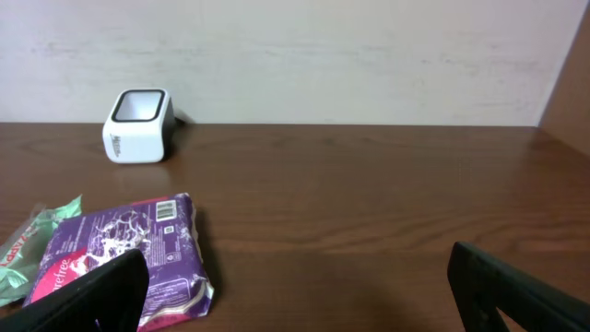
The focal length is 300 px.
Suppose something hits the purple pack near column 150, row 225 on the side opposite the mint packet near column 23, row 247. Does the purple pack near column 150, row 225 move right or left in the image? left
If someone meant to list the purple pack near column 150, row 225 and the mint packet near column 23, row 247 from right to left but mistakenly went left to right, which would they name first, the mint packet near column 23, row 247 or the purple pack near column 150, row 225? the mint packet
